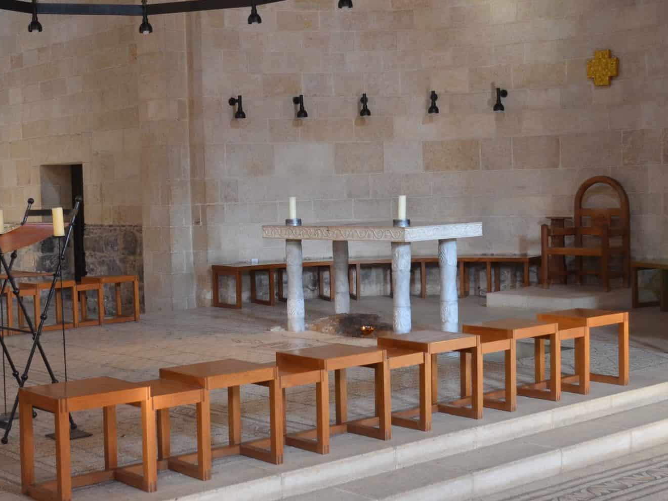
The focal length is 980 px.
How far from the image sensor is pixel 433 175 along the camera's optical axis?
10304 millimetres

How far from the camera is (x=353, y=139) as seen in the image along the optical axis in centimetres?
1029

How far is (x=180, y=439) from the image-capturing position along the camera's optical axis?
4.85 m

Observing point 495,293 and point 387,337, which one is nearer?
point 387,337

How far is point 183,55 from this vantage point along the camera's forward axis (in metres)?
9.63

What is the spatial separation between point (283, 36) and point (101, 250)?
3153mm

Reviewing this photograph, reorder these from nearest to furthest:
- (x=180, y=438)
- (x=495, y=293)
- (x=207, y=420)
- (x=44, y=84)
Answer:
(x=207, y=420) < (x=180, y=438) < (x=495, y=293) < (x=44, y=84)

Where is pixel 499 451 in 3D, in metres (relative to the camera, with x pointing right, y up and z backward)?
(0.81, -0.99, -4.97)

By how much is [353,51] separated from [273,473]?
22.2 feet

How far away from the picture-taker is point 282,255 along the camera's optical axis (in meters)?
10.3

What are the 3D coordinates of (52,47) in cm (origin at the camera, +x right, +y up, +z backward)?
(-333, 240, -1137)

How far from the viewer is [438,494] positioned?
14.5 feet

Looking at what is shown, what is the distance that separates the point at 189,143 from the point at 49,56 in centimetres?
283

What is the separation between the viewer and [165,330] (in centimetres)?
818

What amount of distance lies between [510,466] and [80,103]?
7797 millimetres

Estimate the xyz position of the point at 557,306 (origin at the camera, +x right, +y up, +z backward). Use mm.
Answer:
(1908, -475, -8638)

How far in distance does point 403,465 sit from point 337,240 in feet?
10.1

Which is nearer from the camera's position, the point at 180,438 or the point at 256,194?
the point at 180,438

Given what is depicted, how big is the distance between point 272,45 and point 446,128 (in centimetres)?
199

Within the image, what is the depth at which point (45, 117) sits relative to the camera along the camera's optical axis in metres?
11.5

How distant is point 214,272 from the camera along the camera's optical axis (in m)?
9.77

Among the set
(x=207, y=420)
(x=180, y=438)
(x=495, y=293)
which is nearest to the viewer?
(x=207, y=420)

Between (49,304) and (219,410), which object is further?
(219,410)
